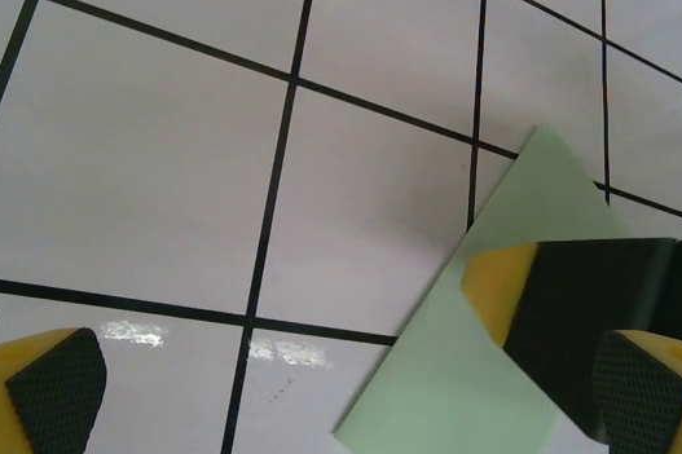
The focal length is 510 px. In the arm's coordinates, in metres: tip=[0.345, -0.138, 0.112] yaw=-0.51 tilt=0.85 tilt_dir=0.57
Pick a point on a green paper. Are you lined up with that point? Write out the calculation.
Green paper: pixel (445, 406)
Spot straight below the gripper: (208, 330)
Gap right in the image ≈ 0.105 m
Gap up in the image ≈ -0.033 m
Image right, in the arm's axes = (cos(yaw), sin(yaw)) = (cos(-0.51), sin(-0.51)) = (0.873, -0.488)
Image up, in the arm's axes = (-sin(yaw), cos(yaw)) = (0.488, 0.873)
Move = gap right × image right + gap up × image up = 0.105 × (0.873, -0.488) + (-0.033) × (0.488, 0.873) = (0.076, -0.080) m
Goal = tip + move = (0.345, -0.138) + (0.076, -0.080) = (0.421, -0.218) m
Length of the move = √(0.076² + (-0.080)²) = 0.110 m
Lined up (within 0.02 m)? 0.110 ≥ 0.02, so no
